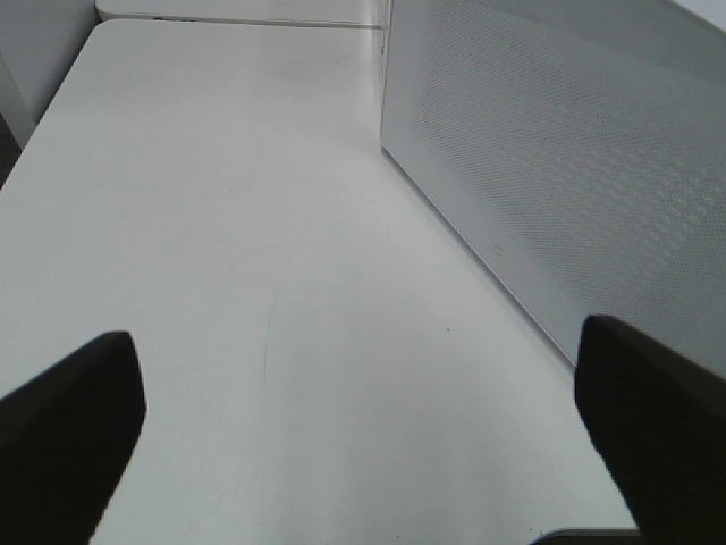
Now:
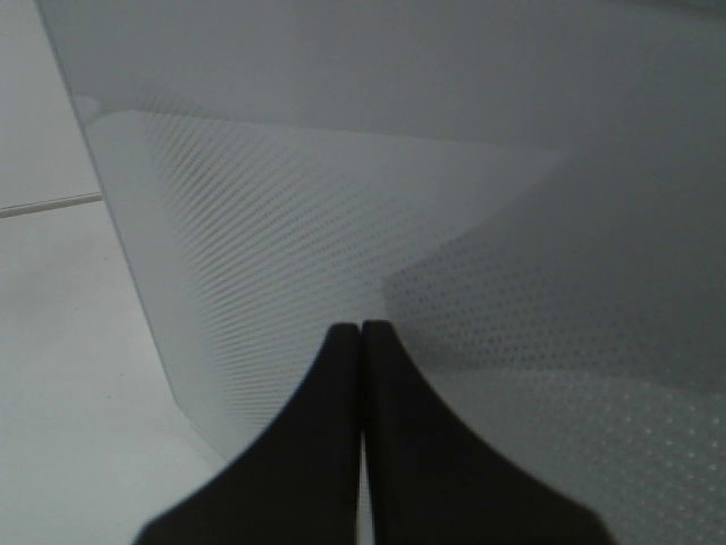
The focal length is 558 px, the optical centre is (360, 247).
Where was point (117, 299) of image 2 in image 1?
[345, 84]
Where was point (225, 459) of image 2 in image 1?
[397, 171]
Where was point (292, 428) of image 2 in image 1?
on the gripper
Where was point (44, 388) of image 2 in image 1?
[306, 118]
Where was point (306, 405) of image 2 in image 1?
on the gripper
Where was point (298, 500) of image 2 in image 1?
on the gripper
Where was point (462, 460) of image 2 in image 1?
on the gripper
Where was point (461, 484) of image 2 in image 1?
on the gripper
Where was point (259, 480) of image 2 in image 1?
on the gripper
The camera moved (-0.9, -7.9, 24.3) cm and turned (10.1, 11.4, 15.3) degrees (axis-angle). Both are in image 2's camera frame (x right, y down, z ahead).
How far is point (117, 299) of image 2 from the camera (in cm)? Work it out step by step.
Same point in image 1: (345, 84)
Lens distortion: small
Without the rotation = (345, 84) rotated by (-10.1, -11.4, -15.3) degrees = (205, 207)
Disparity in y = 207 - 299 = -92 px
Pixels from centre = 207 - 247 = -40 px
Depth = (focal length · move down - pixels from centre · move ahead) / disparity = (558 · (-7.9) - (-40) · 24.3) / (-92) = (-4408.2 - (-972)) / (-92) = -3436.2 / (-92) = 37.4 cm
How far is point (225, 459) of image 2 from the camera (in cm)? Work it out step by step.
Same point in image 1: (397, 171)
Lens distortion: small
Without the rotation = (397, 171) rotated by (-10.1, -11.4, -15.3) degrees = (278, 277)
Disparity in y = 277 - 459 = -182 px
Pixels from centre = 277 - 247 = 30 px
Depth = (focal length · move down - pixels from centre · move ahead) / disparity = (558 · (-7.9) - 30 · 24.3) / (-182) = (-4408.2 - 729) / (-182) = -5137.2 / (-182) = 28.2 cm
